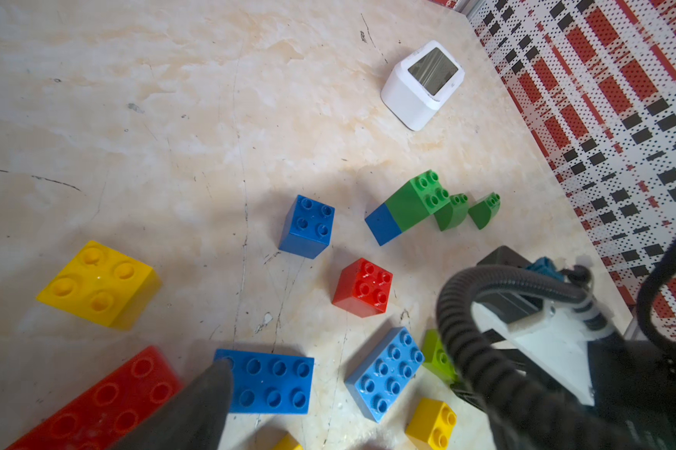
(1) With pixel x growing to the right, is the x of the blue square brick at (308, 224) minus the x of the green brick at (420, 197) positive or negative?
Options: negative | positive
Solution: negative
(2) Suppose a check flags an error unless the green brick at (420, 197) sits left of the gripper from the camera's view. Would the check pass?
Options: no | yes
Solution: no
